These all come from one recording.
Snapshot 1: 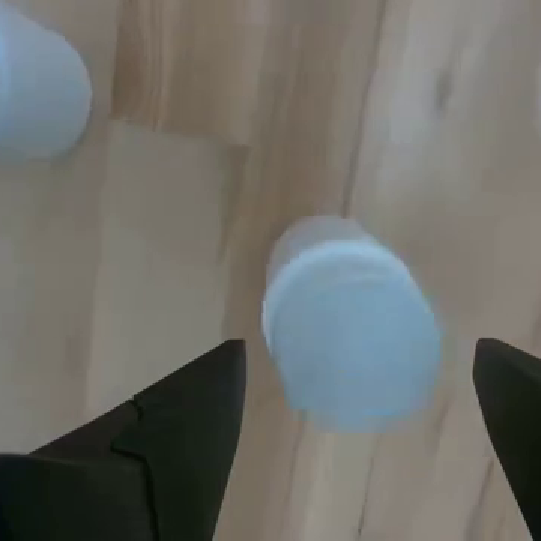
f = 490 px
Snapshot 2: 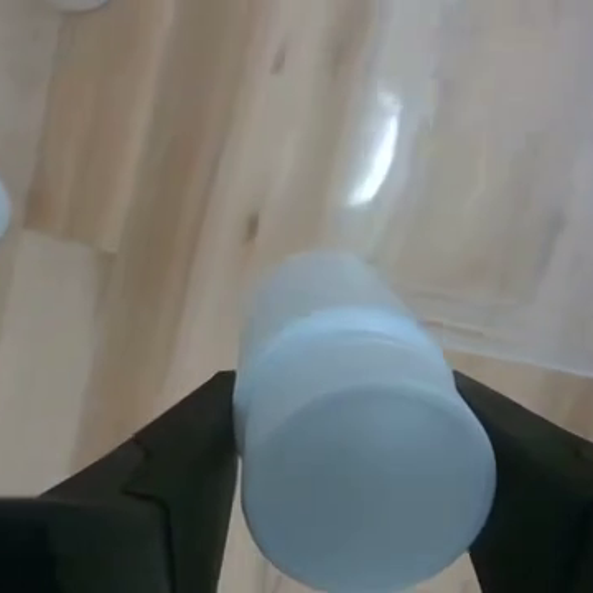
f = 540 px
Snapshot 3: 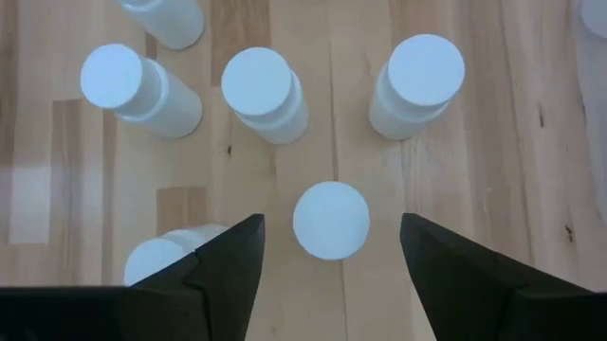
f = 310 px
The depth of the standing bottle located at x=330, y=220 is 5.6 inches.
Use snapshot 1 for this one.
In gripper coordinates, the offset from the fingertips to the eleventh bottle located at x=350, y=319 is 0.1 inches left, 0.5 inches up and 0.3 inches back.
